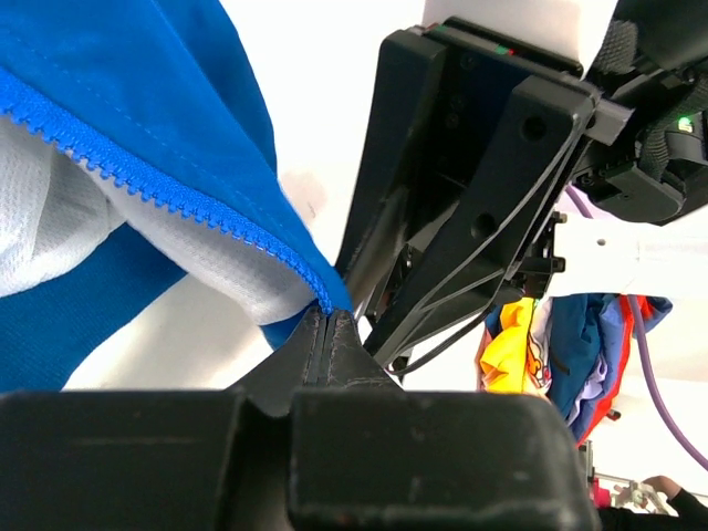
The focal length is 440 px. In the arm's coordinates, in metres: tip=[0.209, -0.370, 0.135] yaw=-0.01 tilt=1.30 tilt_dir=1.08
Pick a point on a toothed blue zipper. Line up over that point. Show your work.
Toothed blue zipper: at (164, 189)
Going straight down, the gripper lands at: (277, 319)
Error right in the image: about -0.055 m
Error up in the image: about 0.032 m
Image right, in the arm's axes = (cos(yaw), sin(yaw)) = (cos(-0.01), sin(-0.01)) = (1.000, -0.010)
Image up, in the arm's axes = (-sin(yaw), cos(yaw)) = (0.010, 1.000)
Move = error right * image right + error up * image up = -0.055 * (1.000, -0.010) + 0.032 * (0.010, 1.000) = (-0.055, 0.033) m
Goal = tip + move = (0.209, -0.370) + (-0.055, 0.033) = (0.154, -0.337) m
Length of the move = sqrt((-0.055)^2 + 0.033^2) = 0.064 m
Lined up to begin with (within 0.02 m)? 0.064 >= 0.02, so no
